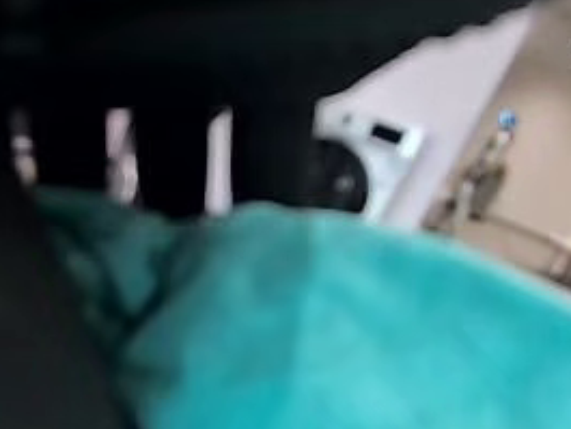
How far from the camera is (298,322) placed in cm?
7.6

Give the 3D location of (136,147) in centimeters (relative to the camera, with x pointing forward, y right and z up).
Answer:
(11.3, -2.6, 1.2)

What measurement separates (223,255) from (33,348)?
29mm

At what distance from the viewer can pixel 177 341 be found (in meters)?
0.08

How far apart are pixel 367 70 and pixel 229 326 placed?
3.3 centimetres

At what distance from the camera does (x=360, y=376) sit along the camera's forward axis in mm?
74

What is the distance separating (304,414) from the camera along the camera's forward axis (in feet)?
0.23

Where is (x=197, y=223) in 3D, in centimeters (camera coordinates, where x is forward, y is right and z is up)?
(8.9, -1.2, -0.1)

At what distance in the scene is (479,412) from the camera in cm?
7.8

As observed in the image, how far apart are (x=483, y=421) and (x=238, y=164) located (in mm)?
57

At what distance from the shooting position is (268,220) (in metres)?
0.09

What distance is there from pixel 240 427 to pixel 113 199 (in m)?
0.04

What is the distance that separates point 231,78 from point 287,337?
0.097ft

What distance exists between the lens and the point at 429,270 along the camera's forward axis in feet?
0.28

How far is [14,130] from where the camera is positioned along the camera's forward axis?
0.06 metres

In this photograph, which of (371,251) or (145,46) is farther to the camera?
(371,251)

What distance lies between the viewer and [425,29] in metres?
0.07

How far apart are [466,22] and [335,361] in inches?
1.48

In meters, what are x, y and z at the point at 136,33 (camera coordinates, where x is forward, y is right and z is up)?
(0.058, -0.014, 0.016)
